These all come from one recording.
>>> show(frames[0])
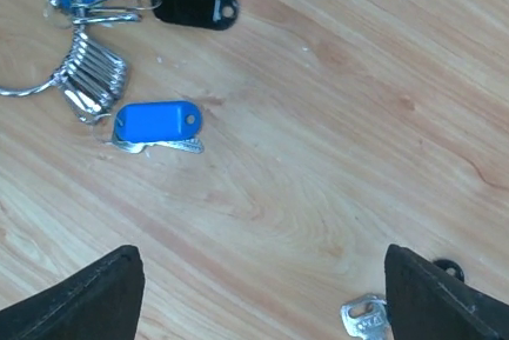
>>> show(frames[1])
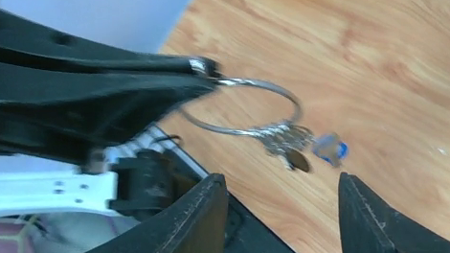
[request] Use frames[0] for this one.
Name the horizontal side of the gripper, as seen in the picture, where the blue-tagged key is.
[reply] Left.
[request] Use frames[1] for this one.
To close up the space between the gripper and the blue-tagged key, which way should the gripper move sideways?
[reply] Right.
